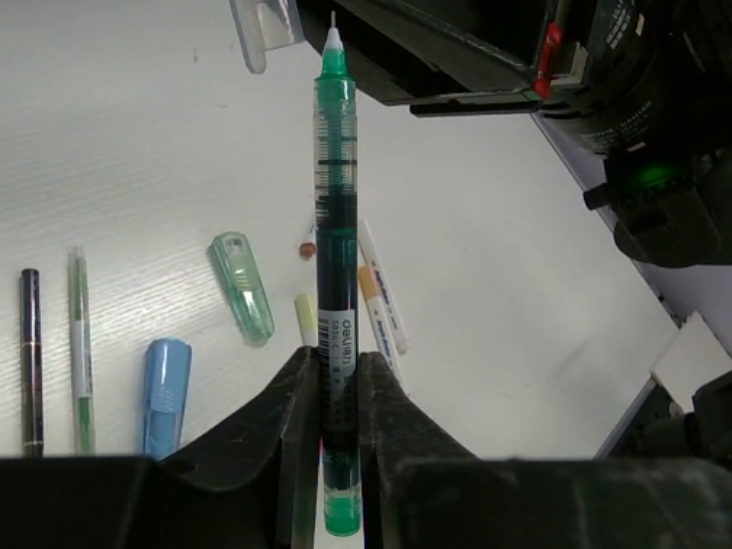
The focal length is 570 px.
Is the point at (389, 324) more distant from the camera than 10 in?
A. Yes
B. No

A.

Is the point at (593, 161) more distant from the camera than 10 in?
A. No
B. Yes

B.

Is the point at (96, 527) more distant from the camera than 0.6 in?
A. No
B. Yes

B.

